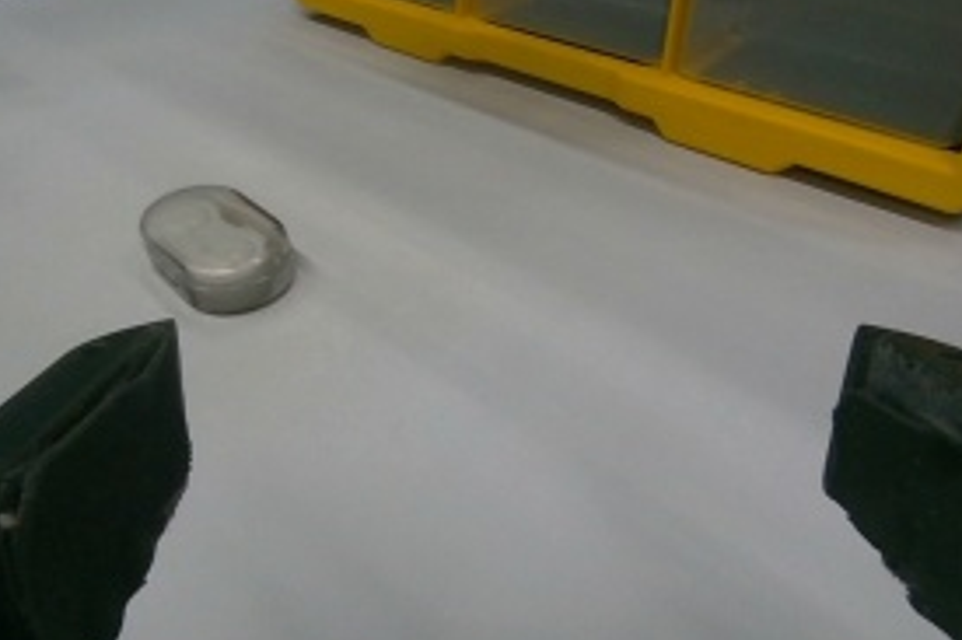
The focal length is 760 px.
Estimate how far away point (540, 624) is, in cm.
17.4
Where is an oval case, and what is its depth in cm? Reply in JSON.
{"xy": [218, 250], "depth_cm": 26.0}
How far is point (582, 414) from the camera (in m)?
0.222
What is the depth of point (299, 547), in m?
0.192
